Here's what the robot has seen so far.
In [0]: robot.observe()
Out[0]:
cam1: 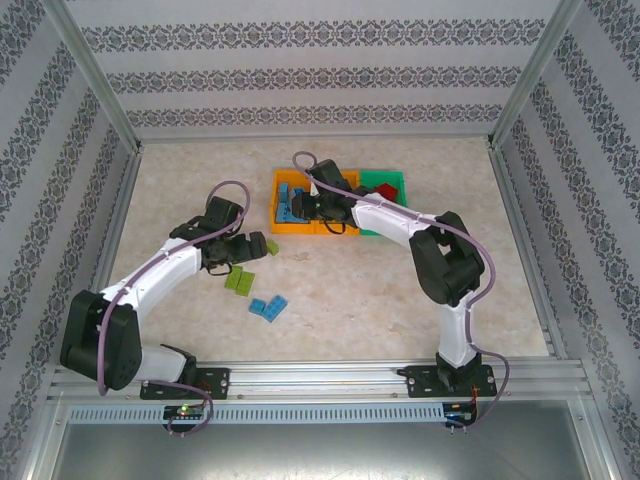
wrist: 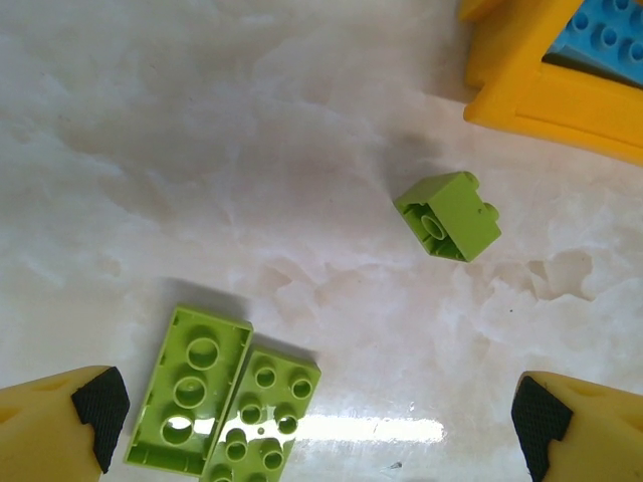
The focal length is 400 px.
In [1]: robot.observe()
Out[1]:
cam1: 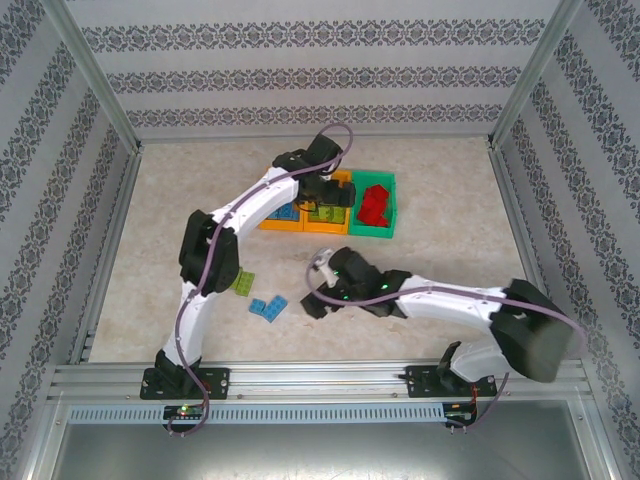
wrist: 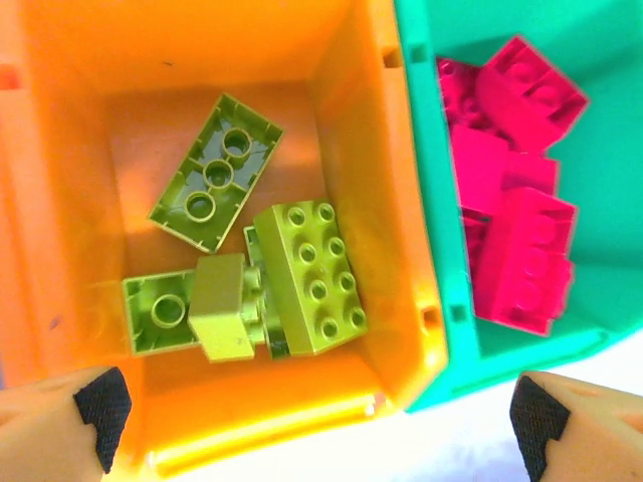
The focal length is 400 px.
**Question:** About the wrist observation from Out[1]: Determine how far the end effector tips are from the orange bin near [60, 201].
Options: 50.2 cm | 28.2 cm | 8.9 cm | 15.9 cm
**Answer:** 8.9 cm

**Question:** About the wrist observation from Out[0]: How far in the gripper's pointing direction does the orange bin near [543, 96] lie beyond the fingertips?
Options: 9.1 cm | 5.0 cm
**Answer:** 9.1 cm

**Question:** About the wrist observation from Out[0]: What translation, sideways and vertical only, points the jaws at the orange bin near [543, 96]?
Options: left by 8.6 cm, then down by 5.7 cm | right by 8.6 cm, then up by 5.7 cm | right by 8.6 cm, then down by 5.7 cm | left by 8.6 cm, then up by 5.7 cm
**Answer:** right by 8.6 cm, then up by 5.7 cm

